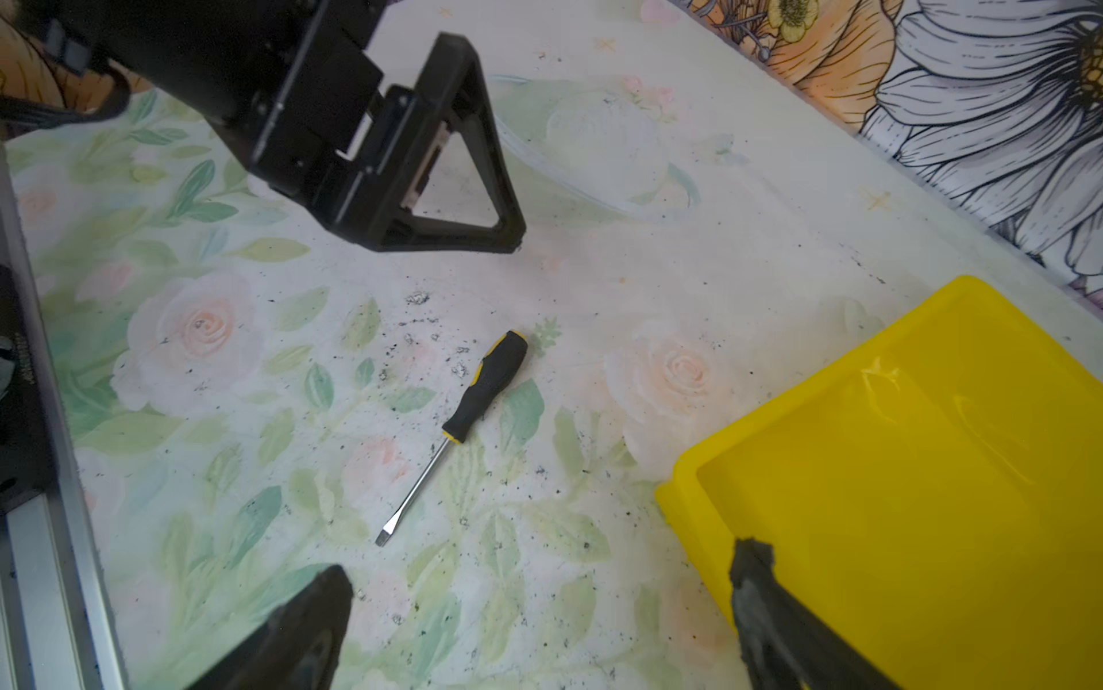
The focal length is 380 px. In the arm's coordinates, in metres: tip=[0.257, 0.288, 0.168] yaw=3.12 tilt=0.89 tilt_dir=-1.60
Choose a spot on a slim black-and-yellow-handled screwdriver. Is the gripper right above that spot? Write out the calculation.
Slim black-and-yellow-handled screwdriver: at (503, 360)
Going straight down, the gripper lands at: (535, 562)
Offset right in the picture ≈ -0.023 m
Offset up in the picture ≈ 0.121 m
Picture right, in the arm's axes = (cos(yaw), sin(yaw)) = (cos(3.12), sin(3.12)) = (-1.000, 0.022)
Picture up, in the arm's axes = (-sin(yaw), cos(yaw)) = (-0.022, -1.000)
Move = offset right × picture right + offset up × picture up = -0.023 × (-1.000, 0.022) + 0.121 × (-0.022, -1.000) = (0.020, -0.122) m
New position = tip + move = (0.257, 0.288) + (0.020, -0.122) = (0.277, 0.166) m
Distance to move = √(0.020² + (-0.122)²) = 0.124 m
Lined up (within 0.02 m)? 0.124 ≥ 0.02, so no
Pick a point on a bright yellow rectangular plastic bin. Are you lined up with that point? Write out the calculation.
Bright yellow rectangular plastic bin: at (913, 478)
Going straight down, the gripper lands at: (535, 562)
Offset right in the picture ≈ 0.257 m
Offset up in the picture ≈ 0.047 m
Picture right, in the arm's axes = (cos(yaw), sin(yaw)) = (cos(3.12), sin(3.12)) = (-1.000, 0.022)
Picture up, in the arm's axes = (-sin(yaw), cos(yaw)) = (-0.022, -1.000)
Move = offset right × picture right + offset up × picture up = 0.257 × (-1.000, 0.022) + 0.047 × (-0.022, -1.000) = (-0.258, -0.041) m
New position = tip + move = (0.257, 0.288) + (-0.258, -0.041) = (-0.001, 0.247) m
Distance to move = √((-0.258)² + (-0.041)²) = 0.261 m
Lined up (within 0.02 m)? 0.261 ≥ 0.02, so no
